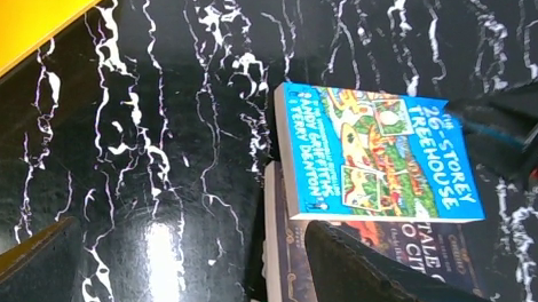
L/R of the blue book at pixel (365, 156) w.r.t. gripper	Right.
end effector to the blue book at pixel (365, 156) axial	20.1 centimeters.
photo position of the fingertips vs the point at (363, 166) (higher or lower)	Lower.
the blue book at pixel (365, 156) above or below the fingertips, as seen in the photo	Above.
